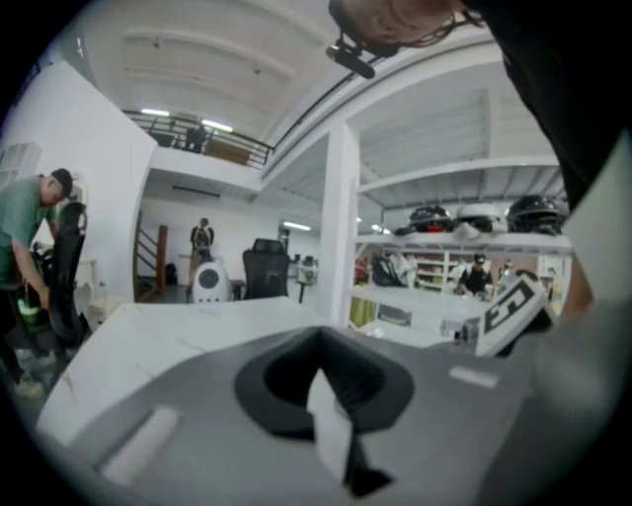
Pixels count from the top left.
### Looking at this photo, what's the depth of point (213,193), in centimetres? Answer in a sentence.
The estimated depth of point (213,193) from the camera is 308 centimetres.

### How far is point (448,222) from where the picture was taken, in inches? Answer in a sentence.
Point (448,222) lies at roughly 30 inches from the camera.

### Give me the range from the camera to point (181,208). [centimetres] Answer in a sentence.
Point (181,208) has a depth from the camera of 294 centimetres.

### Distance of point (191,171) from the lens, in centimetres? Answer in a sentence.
The z-distance from the camera to point (191,171) is 214 centimetres.

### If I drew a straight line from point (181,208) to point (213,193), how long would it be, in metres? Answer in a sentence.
Point (213,193) lies at a distance from point (181,208) of about 1.00 metres.

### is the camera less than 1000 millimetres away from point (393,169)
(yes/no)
No.

